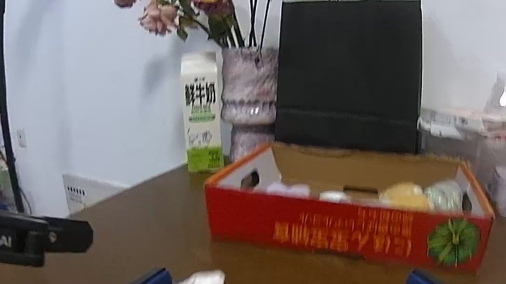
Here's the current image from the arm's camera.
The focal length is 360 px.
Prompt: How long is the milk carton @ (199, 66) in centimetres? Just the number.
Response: 23.4

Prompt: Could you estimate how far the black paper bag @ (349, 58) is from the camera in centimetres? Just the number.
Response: 56.0

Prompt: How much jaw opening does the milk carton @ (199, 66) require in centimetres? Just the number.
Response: 7.2

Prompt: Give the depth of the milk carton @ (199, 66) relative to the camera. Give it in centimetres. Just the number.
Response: 64.1

